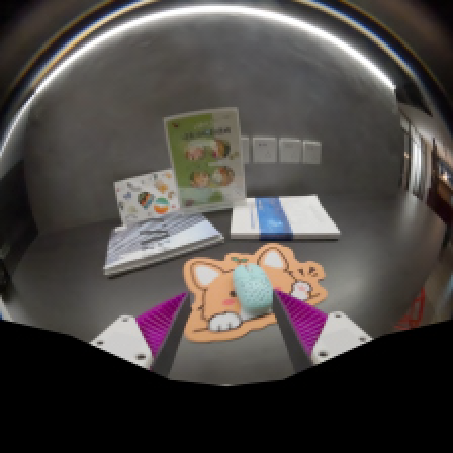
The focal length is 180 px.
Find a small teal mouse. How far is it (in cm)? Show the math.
Pixel: (253, 290)
Opposite edges: (237, 292), (269, 286)
Apparent span = √((269 − 237)² + (292 − 286)²) = 33 px
Real span ≈ 5.1 cm
Distance = focal length × real span ÷ apparent span = 180 × 5.1 ÷ 33 = 27.8 cm
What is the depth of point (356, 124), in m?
0.540
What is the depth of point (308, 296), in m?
0.273
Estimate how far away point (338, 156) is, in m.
0.617
